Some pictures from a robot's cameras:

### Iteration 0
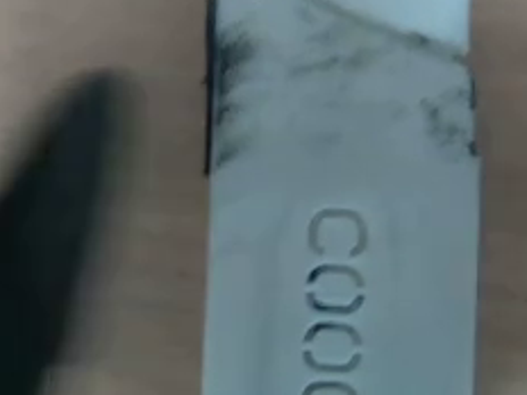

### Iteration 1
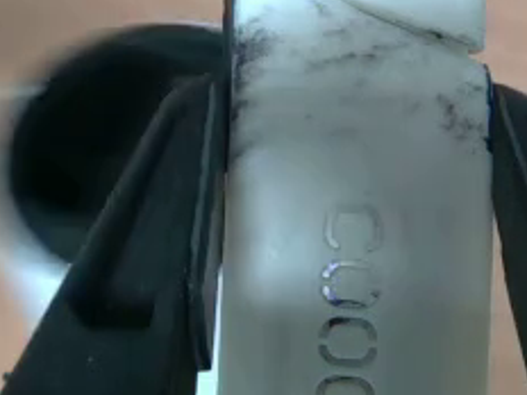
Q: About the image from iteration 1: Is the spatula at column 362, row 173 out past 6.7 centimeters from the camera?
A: yes
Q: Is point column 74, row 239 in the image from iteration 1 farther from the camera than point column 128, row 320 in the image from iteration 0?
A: yes
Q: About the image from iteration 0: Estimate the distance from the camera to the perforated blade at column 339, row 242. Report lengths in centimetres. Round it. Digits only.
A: 12
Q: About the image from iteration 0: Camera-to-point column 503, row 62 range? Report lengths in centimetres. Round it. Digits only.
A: 13
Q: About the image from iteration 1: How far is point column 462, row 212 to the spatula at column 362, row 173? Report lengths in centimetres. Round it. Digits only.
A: 2
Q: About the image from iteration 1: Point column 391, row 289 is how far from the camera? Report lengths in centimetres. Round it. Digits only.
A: 12
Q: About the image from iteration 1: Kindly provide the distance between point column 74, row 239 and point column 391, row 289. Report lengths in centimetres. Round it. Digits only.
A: 22
